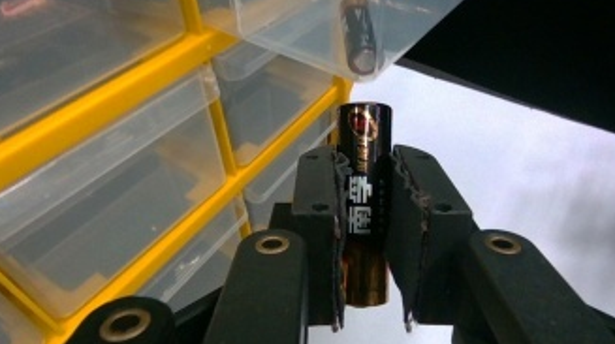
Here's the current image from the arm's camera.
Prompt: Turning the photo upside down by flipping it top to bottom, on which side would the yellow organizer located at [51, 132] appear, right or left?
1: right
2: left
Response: 2

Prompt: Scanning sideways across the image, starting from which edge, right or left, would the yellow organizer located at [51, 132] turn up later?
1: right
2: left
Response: 1

